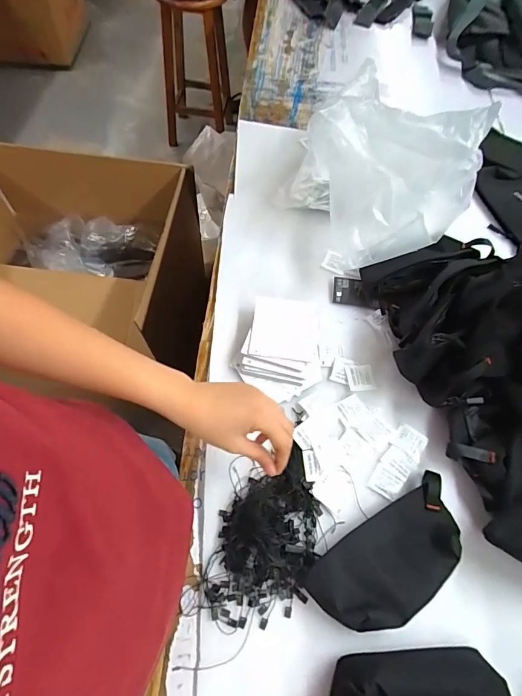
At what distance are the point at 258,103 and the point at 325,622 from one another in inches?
40.89

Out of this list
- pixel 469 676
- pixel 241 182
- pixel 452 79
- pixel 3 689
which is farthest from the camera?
pixel 452 79

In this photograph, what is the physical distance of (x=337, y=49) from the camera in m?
1.157

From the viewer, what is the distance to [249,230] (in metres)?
0.758

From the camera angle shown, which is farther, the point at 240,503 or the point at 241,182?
the point at 241,182

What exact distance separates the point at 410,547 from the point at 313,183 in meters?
0.618

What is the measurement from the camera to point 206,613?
17.40 inches

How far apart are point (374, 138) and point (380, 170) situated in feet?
0.297

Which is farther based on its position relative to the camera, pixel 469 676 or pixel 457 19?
pixel 457 19

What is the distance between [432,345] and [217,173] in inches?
46.89

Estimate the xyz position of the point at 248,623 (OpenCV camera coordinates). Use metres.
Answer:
(-0.014, 0.300, 0.440)

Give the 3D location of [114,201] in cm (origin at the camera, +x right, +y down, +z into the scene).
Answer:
(-42.7, -42.7, 117.7)

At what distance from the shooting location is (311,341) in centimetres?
61.4

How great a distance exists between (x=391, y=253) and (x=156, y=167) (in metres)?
0.733

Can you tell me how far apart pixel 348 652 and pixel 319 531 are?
121 millimetres

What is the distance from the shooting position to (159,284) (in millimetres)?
1464

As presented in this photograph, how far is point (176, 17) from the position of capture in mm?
1865

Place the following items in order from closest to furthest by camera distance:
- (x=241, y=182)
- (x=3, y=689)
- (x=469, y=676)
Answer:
(x=3, y=689)
(x=469, y=676)
(x=241, y=182)

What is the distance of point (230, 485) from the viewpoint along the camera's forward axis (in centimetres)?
50.4

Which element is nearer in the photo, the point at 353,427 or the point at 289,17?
the point at 353,427

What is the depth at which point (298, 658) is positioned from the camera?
0.429 meters

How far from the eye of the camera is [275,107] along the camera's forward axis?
3.193 feet

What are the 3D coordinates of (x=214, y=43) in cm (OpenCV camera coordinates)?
(-24.2, -157.3, 208.2)
